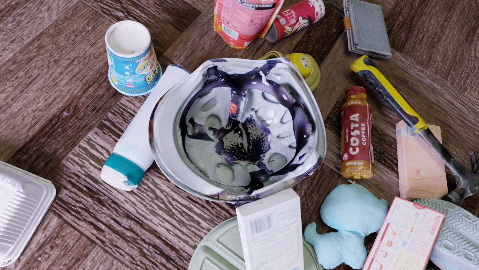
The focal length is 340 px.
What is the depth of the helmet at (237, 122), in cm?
55.3
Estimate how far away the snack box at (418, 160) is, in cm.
66.1
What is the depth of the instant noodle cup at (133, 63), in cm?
59.3
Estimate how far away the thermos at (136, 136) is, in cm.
57.8
